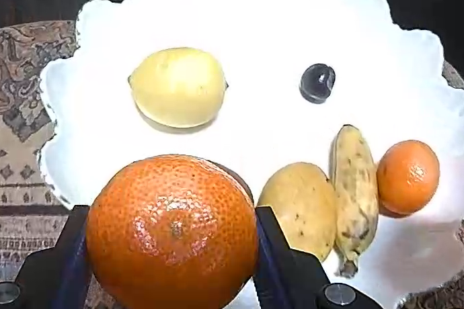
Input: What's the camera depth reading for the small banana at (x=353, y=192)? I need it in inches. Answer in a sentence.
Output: I'd say 9.1 in.
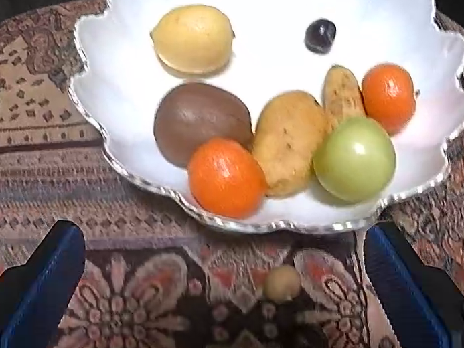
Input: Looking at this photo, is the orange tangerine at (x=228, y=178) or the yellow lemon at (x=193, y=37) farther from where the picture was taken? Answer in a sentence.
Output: I'd go with the yellow lemon.
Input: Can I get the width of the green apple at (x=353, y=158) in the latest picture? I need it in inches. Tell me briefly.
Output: Just about 1.8 in.
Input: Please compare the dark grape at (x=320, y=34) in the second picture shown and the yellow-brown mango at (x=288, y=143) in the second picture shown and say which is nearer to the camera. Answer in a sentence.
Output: The yellow-brown mango is closer to the camera.
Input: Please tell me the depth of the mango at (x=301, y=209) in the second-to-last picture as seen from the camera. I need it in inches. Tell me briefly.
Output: Looks like 8.4 in.
